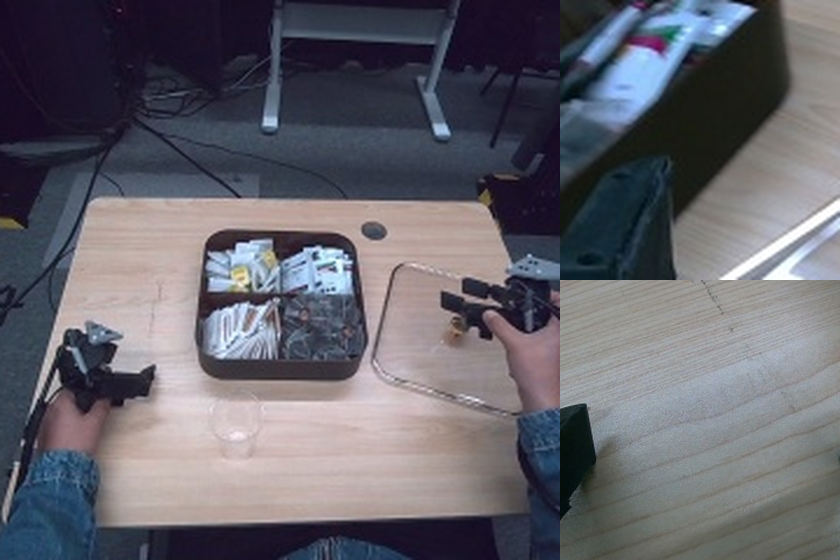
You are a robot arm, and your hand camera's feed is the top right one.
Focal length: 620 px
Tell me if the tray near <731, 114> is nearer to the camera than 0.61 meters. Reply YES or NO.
YES
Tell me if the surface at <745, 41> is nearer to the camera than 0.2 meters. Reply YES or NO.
NO
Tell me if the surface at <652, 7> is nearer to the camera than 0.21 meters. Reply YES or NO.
NO
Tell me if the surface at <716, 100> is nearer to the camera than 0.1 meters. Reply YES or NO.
NO
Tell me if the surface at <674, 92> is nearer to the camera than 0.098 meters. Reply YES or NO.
NO
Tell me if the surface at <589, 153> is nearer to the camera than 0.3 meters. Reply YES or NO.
YES
